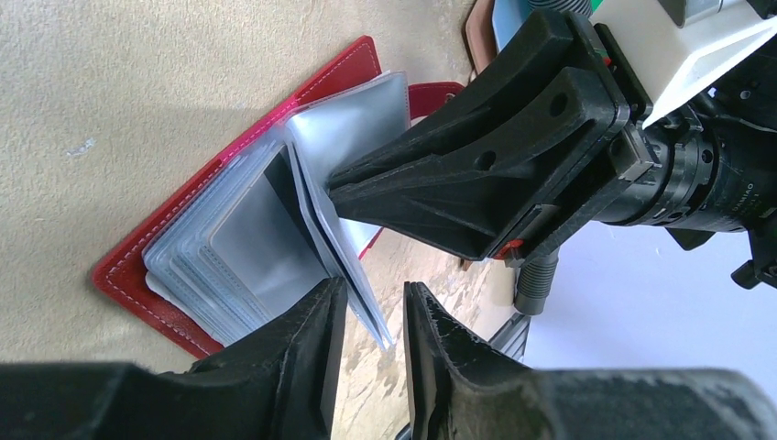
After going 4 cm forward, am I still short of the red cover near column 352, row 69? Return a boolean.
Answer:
true
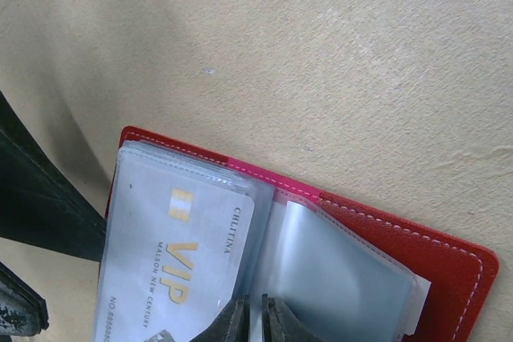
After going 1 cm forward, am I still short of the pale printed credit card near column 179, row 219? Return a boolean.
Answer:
true
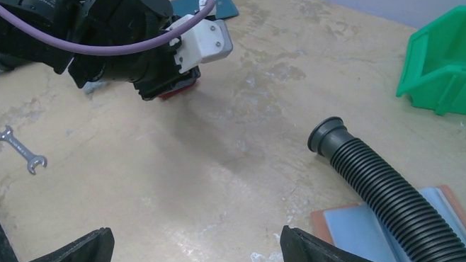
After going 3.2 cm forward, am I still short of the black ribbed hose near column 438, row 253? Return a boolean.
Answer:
true
